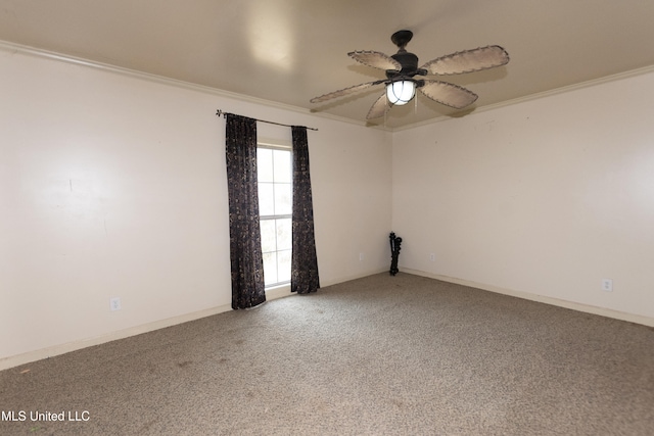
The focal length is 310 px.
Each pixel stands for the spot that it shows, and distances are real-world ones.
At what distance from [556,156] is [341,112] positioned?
108 inches

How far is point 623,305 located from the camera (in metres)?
3.22

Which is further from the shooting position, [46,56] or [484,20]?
[46,56]

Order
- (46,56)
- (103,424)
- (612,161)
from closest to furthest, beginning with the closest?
(103,424) → (46,56) → (612,161)

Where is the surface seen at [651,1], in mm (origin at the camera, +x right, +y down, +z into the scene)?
(2065, -1379, 1954)

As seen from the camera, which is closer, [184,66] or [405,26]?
[405,26]

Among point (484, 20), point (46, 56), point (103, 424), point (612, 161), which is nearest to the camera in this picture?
point (103, 424)

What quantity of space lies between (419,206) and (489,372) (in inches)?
123

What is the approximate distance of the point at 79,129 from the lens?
271cm

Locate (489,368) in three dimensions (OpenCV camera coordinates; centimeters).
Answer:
(126, 116, 237)

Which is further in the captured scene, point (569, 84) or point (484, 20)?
point (569, 84)

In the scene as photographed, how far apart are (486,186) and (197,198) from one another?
377cm

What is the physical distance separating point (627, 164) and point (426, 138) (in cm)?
245

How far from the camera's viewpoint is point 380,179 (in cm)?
532

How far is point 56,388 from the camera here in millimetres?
2174

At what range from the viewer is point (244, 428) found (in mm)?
1781

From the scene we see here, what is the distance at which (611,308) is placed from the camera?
3301 mm

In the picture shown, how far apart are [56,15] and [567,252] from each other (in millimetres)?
5164

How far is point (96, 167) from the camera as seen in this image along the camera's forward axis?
9.20 ft

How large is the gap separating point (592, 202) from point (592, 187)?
0.17 m

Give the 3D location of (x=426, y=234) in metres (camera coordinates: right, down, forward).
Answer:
(1.63, 0.27, 5.03)

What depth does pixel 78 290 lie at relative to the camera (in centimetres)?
274

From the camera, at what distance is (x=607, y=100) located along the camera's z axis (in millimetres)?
3254
